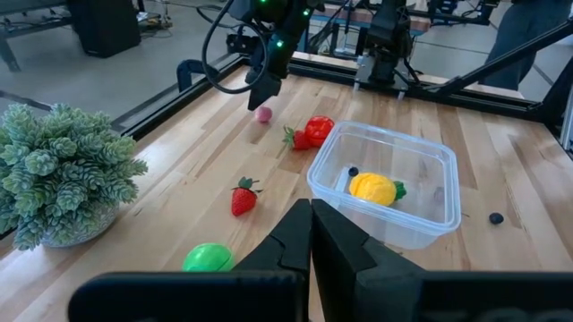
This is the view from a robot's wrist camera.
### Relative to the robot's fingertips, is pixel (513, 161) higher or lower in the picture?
higher

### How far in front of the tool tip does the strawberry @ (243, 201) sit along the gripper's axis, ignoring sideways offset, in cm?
23.0 centimetres

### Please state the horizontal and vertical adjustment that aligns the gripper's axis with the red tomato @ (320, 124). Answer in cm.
right 4.2 centimetres; down 4.9 centimetres

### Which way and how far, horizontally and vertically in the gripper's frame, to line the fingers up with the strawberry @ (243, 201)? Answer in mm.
left 67 millimetres; down 114 millimetres

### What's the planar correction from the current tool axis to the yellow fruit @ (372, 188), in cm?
right 9.7 centimetres; down 10.1 centimetres

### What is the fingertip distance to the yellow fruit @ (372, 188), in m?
0.281 metres

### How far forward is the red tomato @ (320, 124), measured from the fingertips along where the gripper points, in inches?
15.1 inches

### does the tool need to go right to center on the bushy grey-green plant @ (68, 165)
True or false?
false

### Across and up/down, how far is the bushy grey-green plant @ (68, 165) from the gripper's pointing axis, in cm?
left 20.8 centimetres; down 3.3 centimetres

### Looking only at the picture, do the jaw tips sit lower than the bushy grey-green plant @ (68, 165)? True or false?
true

